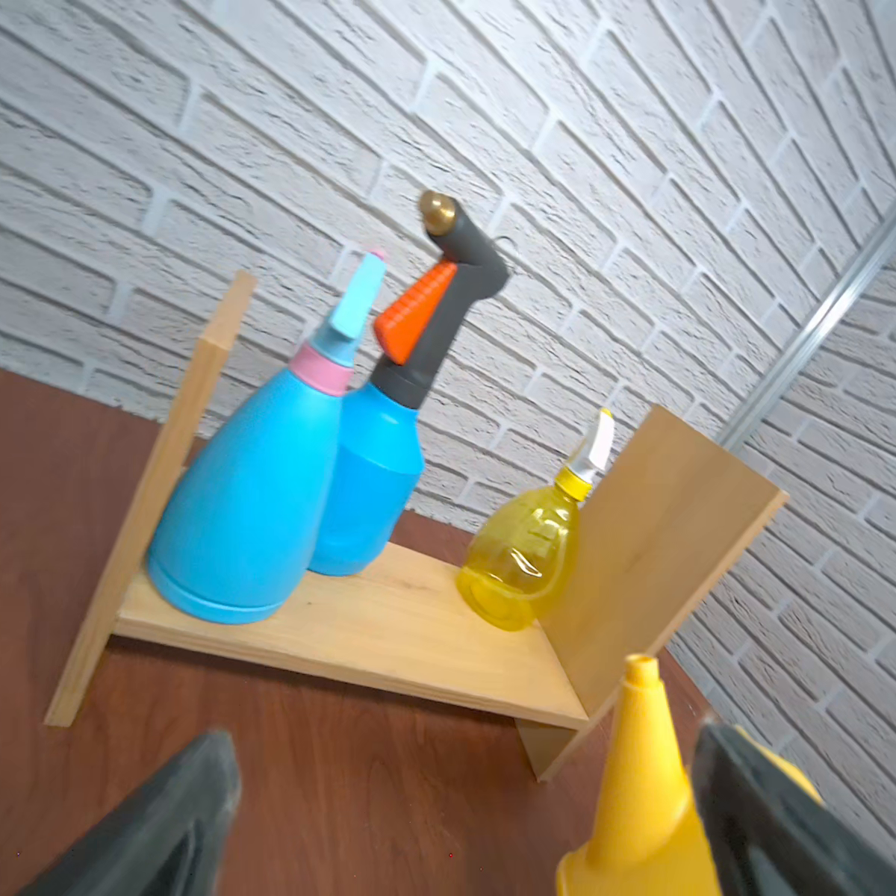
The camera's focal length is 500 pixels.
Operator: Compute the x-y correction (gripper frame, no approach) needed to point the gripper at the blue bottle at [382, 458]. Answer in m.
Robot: The in-plane displacement from the gripper axis to the blue bottle at [382, 458] amounts to 0.057 m left and 0.061 m down.
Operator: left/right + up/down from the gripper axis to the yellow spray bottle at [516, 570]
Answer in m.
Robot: Aligning the claw with the yellow spray bottle at [516, 570] in the tool frame takes 0.041 m right and 0.182 m down.
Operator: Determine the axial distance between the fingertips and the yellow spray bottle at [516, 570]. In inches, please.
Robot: Roughly 11.0 in ahead of the tips.
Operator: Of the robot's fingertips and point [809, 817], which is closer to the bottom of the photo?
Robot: Point [809, 817] is nearer the bottom of the photo than the robot's fingertips.
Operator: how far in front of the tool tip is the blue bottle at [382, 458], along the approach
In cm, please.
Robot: Still 23.7 cm.
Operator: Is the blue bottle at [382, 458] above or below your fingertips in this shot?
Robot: In the shot, the blue bottle at [382, 458] is above the fingertips.
